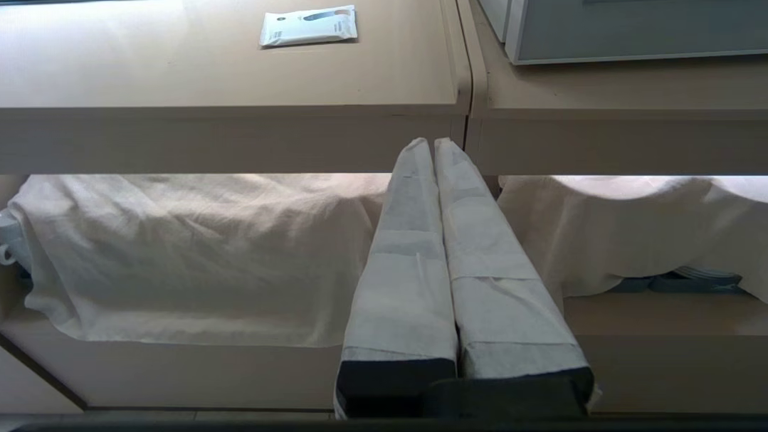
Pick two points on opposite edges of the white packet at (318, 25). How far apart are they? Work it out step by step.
True size ≈ 12.3 cm
Edges: (262, 30), (355, 22)
Size in pixels = √((355 - 262)² + (30 - 22)²) = 93 px
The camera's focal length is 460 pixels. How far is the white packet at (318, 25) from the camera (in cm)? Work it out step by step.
Distance = focal length · true size / size in pixels = 460 · 12.3 / 93 = 60.8 cm
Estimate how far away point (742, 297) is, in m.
0.871
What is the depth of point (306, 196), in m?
0.804
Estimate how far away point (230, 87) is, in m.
0.517
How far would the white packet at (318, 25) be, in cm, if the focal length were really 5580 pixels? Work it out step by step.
Distance = focal length · true size / size in pixels = 5580 · 12.3 / 93 = 738.0 cm
